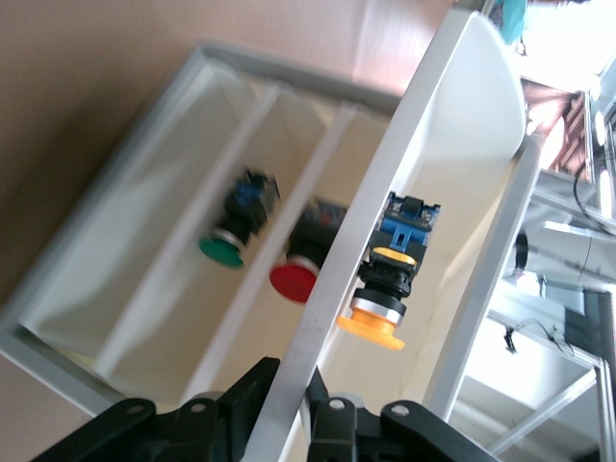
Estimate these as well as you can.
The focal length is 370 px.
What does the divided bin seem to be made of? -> It seems to be made of plastic.
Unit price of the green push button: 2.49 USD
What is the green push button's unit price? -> 2.49 USD
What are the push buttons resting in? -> They are resting in a pale bin split into compartments.
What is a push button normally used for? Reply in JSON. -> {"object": "push button", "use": "pressing to control a machine or circuit"}
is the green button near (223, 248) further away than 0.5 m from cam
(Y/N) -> N
